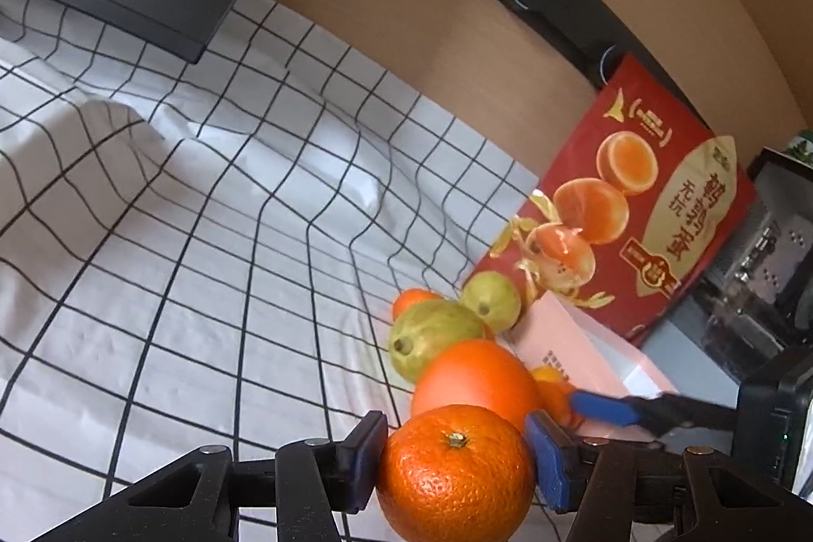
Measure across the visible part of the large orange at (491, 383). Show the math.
True size ≈ 6.1 cm
Endpoints: (422, 374), (538, 390)
Size in pixels = sqrt((538 - 422)^2 + (390 - 374)^2) = 117 px
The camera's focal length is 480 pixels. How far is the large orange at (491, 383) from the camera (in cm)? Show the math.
Depth = focal length * true size / size in pixels = 480 * 6.1 / 117 = 25.0 cm
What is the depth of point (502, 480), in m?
0.116
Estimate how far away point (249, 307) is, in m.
0.263
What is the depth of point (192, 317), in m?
0.221
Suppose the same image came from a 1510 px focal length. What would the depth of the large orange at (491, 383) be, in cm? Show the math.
Depth = focal length * true size / size in pixels = 1510 * 6.1 / 117 = 78.7 cm
